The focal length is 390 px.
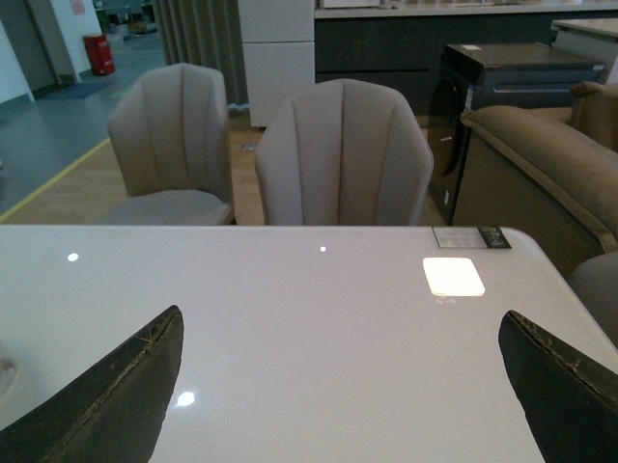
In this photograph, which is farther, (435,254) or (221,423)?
(435,254)

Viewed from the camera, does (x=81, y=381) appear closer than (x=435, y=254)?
Yes

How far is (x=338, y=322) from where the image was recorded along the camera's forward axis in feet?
1.956

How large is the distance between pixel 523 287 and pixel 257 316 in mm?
456

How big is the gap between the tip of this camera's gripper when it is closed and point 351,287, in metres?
0.571

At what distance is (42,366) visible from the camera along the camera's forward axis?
1.689 ft

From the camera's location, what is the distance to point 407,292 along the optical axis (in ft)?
2.137

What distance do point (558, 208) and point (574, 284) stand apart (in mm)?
586

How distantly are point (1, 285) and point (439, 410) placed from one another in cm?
75.0

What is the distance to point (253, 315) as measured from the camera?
0.611 m

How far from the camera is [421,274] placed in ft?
2.268

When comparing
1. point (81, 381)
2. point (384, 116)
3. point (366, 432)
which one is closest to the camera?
point (81, 381)

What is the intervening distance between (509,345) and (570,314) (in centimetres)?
63.0

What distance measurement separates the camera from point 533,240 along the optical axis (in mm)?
773

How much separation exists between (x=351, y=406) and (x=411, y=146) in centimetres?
66.0

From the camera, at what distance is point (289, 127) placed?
986mm

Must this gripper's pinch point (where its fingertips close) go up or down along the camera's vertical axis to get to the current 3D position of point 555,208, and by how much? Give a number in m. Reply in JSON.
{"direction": "up", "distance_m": 0.105}

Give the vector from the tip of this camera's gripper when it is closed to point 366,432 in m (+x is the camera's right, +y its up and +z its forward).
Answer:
(0.059, -0.209, 0.350)

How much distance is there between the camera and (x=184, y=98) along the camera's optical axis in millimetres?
1282

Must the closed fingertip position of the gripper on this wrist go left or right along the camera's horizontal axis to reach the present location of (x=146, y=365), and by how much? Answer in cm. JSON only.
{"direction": "left", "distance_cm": 4.2}

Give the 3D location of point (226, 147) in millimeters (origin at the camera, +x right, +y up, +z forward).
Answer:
(-286, 308, 1328)

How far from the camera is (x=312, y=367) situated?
52.8 centimetres

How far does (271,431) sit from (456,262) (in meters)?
0.453

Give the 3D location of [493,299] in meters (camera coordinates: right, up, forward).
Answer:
(0.305, -0.105, 0.633)

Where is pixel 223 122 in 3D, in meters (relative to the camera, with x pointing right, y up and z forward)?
(-0.287, 0.382, 1.282)

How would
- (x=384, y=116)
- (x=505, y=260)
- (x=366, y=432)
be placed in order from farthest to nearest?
(x=384, y=116)
(x=505, y=260)
(x=366, y=432)
